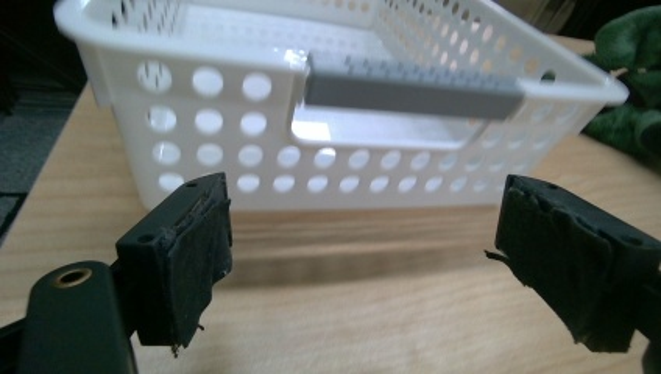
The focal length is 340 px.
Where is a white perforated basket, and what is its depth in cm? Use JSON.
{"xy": [198, 67], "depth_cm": 10.1}
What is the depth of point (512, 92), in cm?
11.8
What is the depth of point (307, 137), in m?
0.131
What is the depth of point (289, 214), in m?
0.163
